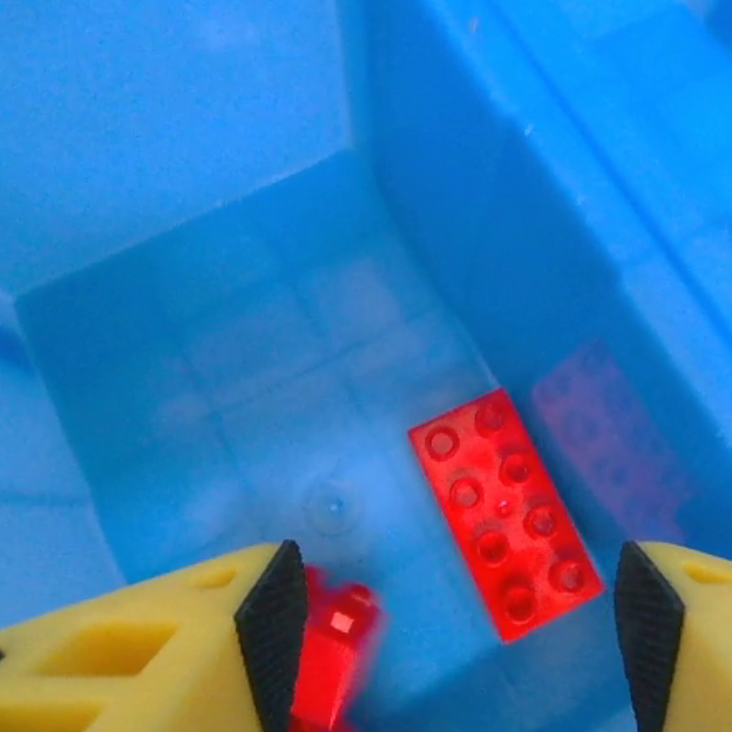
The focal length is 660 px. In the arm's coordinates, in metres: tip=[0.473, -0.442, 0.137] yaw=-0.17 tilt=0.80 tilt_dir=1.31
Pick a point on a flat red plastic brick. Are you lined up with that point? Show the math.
Flat red plastic brick: at (502, 510)
Going straight down, the gripper lands at: (425, 571)
Gap right in the image ≈ 0.021 m
Gap up in the image ≈ 0.016 m
Image right, in the arm's axes = (cos(yaw), sin(yaw)) = (cos(-0.17), sin(-0.17)) = (0.986, -0.169)
Image up, in the arm's axes = (-sin(yaw), cos(yaw)) = (0.169, 0.986)
Move = gap right × image right + gap up × image up = 0.021 × (0.986, -0.169) + 0.016 × (0.169, 0.986) = (0.023, 0.012) m
New position = tip + move = (0.473, -0.442) + (0.023, 0.012) = (0.496, -0.430) m
Length of the move = √(0.023² + 0.012²) = 0.026 m
Lined up (within 0.02 m)? 0.026 ≥ 0.02, so no
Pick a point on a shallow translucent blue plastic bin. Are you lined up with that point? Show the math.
Shallow translucent blue plastic bin: at (166, 102)
Going straight down, the gripper lands at: (425, 571)
Gap right in the image ≈ -0.072 m
Gap up in the image ≈ 0.118 m
Image right, in the arm's axes = (cos(yaw), sin(yaw)) = (cos(-0.17), sin(-0.17)) = (0.986, -0.169)
Image up, in the arm's axes = (-sin(yaw), cos(yaw)) = (0.169, 0.986)
Move = gap right × image right + gap up × image up = -0.072 × (0.986, -0.169) + 0.118 × (0.169, 0.986) = (-0.051, 0.129) m
New position = tip + move = (0.473, -0.442) + (-0.051, 0.129) = (0.422, -0.313) m
Length of the move = √((-0.051)² + 0.129²) = 0.139 m
Lined up (within 0.02 m)? 0.139 ≥ 0.02, so no
